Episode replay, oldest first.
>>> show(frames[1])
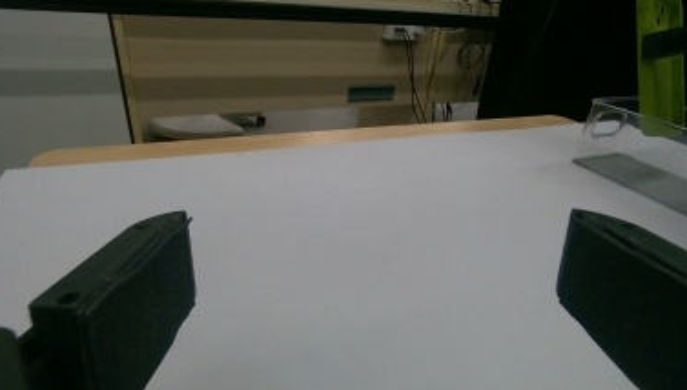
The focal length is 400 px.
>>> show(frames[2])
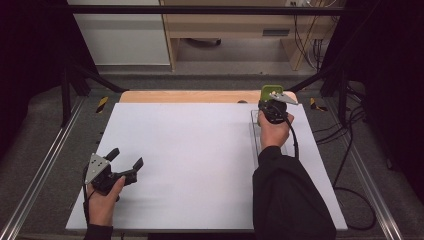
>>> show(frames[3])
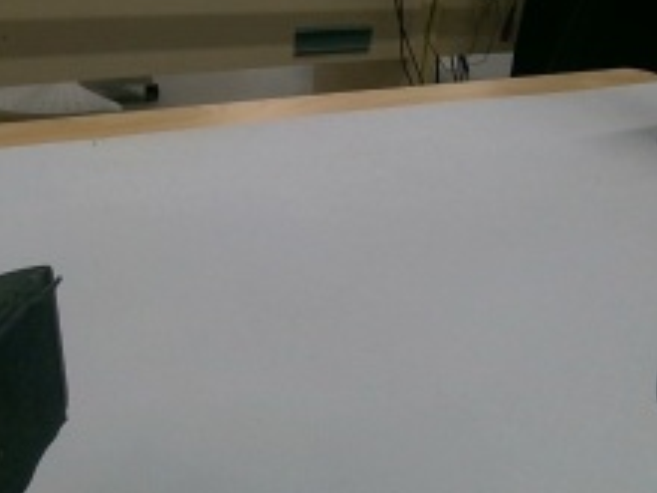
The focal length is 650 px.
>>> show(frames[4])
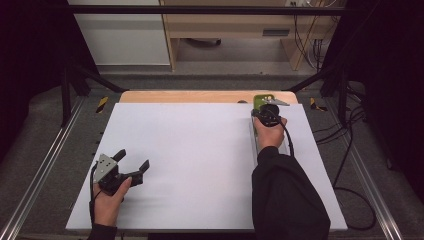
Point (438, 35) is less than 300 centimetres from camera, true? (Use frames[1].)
yes
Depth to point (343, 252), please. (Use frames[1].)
27.5 centimetres
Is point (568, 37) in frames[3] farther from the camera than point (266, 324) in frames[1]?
yes
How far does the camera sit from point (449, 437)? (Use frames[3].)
21.0 centimetres
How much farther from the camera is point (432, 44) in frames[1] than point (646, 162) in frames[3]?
118.8 centimetres
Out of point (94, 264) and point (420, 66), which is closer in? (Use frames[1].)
point (94, 264)
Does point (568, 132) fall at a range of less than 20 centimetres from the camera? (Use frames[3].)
no
